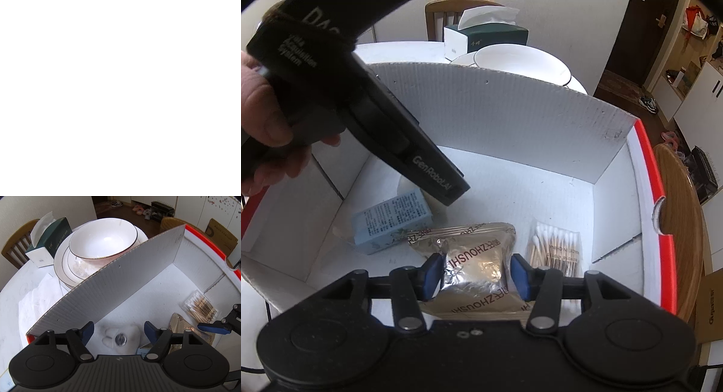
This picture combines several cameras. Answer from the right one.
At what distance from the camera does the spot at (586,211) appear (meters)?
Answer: 0.227 m.
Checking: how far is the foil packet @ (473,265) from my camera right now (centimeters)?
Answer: 12.8 cm.
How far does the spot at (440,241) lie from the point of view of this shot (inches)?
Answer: 5.6 in.
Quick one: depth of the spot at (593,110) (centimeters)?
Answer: 16.6 cm.
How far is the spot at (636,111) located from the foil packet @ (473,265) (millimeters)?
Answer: 2447 mm.
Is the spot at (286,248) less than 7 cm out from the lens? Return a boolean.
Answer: False
